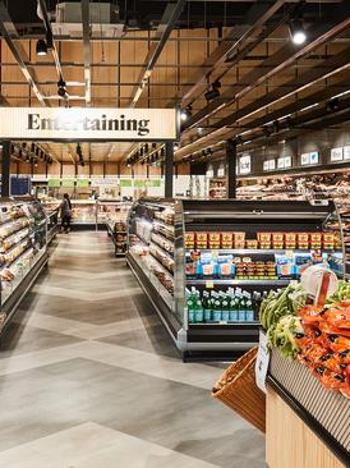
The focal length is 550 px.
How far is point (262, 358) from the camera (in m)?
3.145
